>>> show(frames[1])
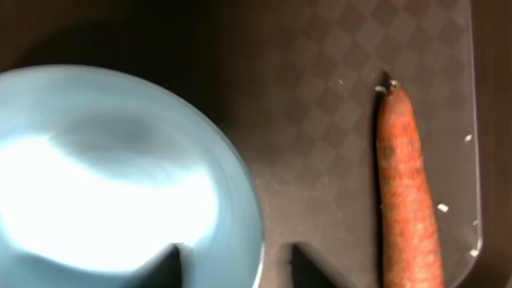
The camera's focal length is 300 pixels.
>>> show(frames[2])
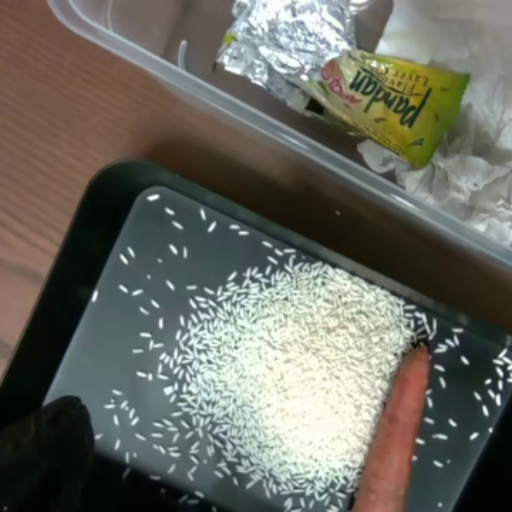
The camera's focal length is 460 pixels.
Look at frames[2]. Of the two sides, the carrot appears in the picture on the right.
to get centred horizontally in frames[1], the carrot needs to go left.
